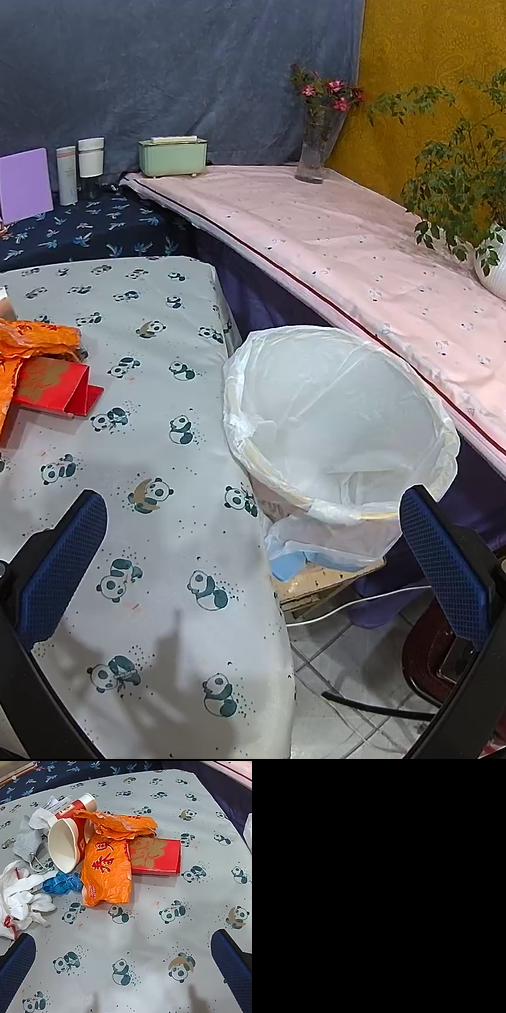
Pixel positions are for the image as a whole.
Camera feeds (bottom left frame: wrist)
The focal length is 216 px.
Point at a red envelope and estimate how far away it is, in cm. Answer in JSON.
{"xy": [156, 855], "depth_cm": 29.2}
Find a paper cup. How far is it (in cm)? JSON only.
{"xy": [64, 849], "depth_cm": 31.5}
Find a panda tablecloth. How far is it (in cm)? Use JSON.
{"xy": [121, 992], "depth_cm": 21.7}
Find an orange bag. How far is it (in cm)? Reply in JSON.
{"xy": [108, 873], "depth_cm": 28.3}
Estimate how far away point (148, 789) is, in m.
0.481
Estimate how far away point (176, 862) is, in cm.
28.0
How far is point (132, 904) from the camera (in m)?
0.294
